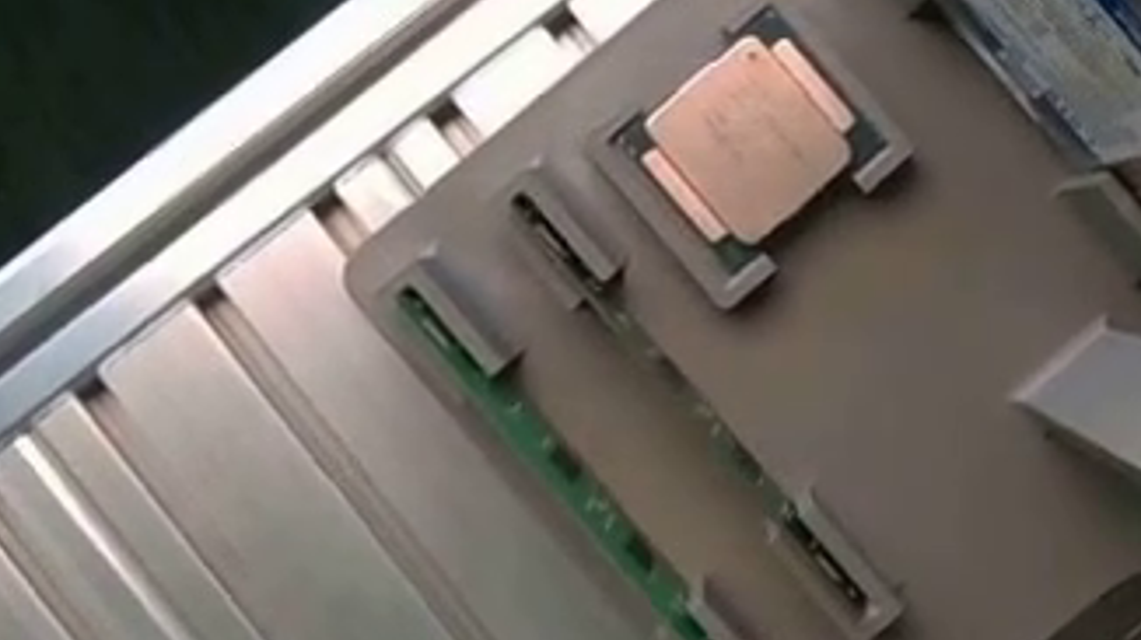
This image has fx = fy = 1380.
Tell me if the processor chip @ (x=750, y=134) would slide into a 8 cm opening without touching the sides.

yes

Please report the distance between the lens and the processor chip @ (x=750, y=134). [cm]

35.2

